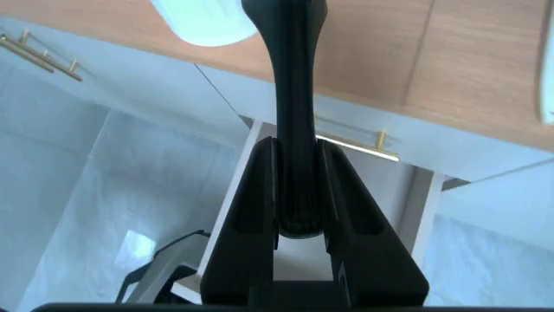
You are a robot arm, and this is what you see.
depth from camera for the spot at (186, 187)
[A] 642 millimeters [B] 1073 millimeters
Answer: B
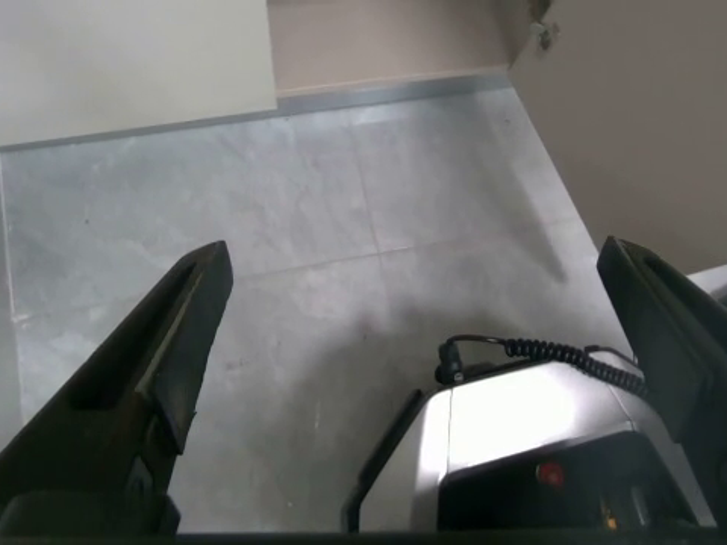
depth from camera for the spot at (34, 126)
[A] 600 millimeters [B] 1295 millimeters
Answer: A
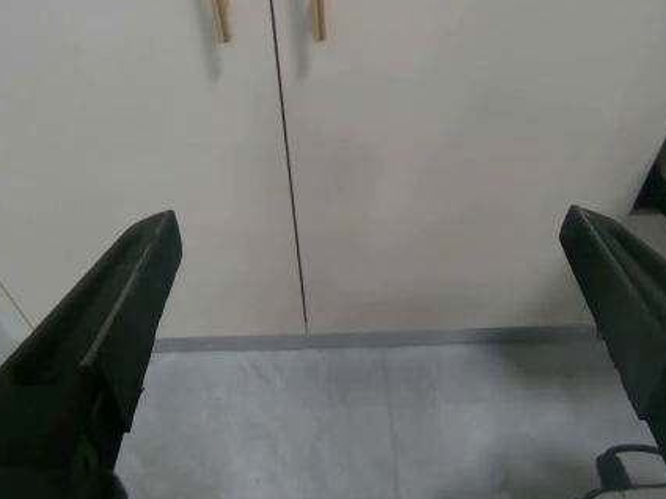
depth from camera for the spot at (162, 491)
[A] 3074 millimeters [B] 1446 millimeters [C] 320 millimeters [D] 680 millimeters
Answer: D
